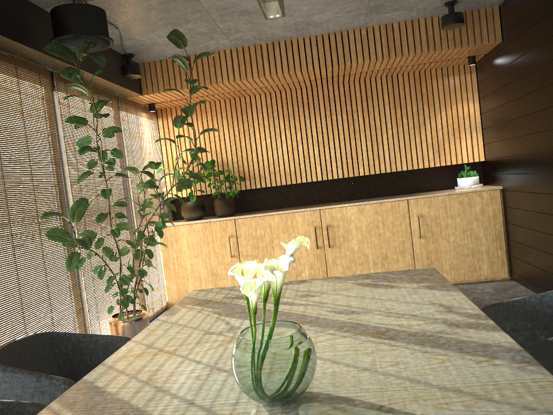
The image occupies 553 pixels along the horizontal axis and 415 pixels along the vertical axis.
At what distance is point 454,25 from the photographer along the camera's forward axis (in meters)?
5.48

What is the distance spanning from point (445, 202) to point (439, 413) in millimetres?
5495

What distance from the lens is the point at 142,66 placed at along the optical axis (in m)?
6.42

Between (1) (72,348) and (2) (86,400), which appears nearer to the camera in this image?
(2) (86,400)

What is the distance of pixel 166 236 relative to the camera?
7.07 m

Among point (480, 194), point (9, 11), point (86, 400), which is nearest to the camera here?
point (86, 400)

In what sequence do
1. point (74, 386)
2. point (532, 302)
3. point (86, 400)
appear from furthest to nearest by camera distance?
point (532, 302)
point (74, 386)
point (86, 400)

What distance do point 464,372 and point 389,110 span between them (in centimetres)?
593

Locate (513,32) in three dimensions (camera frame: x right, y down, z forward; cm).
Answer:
(272, -201, 549)

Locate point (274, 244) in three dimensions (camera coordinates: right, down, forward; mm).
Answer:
(-27, 532, 6885)

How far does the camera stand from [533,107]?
5188 mm

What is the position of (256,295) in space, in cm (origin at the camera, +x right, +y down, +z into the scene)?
(-6, 29, 157)

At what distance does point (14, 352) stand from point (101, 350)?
18.8 inches

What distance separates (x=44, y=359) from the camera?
2917 mm

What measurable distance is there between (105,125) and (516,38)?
4.91 metres

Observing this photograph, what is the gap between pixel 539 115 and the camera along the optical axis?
16.6 feet

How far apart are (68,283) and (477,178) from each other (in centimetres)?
547

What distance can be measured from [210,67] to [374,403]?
18.1 ft

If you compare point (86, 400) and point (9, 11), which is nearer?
point (86, 400)

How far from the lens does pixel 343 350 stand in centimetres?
203

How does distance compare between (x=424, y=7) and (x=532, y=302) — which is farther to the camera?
(x=424, y=7)

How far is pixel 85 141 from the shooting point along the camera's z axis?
4.95 m

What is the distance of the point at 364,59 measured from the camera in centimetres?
606
